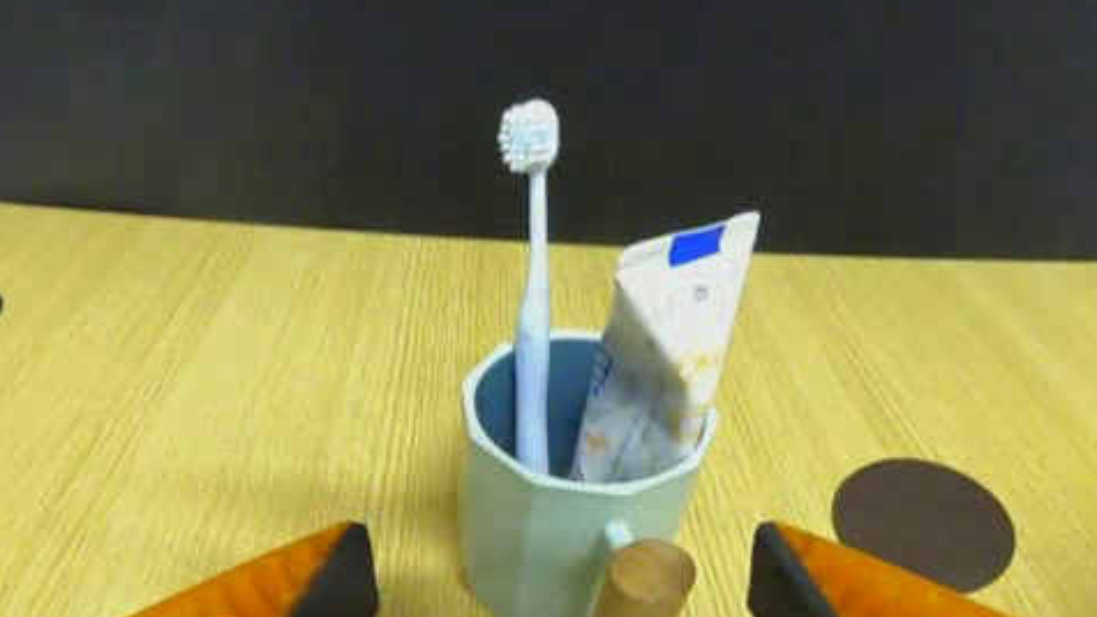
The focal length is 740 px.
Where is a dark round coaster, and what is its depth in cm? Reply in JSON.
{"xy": [924, 516], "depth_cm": 29.2}
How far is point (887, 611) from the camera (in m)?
0.101
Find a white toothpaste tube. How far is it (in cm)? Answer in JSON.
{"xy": [677, 285], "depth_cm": 17.5}
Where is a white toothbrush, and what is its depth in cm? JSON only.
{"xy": [534, 123], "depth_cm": 21.4}
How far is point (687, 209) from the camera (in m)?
0.509
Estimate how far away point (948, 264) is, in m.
0.547
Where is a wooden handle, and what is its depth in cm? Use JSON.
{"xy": [647, 581], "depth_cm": 15.4}
